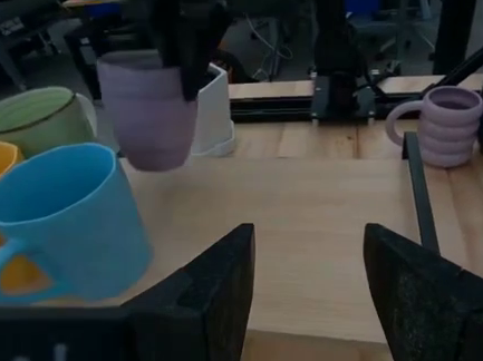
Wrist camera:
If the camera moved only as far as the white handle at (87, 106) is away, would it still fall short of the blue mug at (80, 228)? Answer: No.
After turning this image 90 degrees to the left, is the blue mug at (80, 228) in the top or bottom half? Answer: Bottom.
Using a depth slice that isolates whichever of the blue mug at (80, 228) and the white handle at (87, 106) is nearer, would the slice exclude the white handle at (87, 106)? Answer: Yes.
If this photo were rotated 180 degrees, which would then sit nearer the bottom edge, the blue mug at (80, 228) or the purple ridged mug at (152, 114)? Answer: The purple ridged mug.
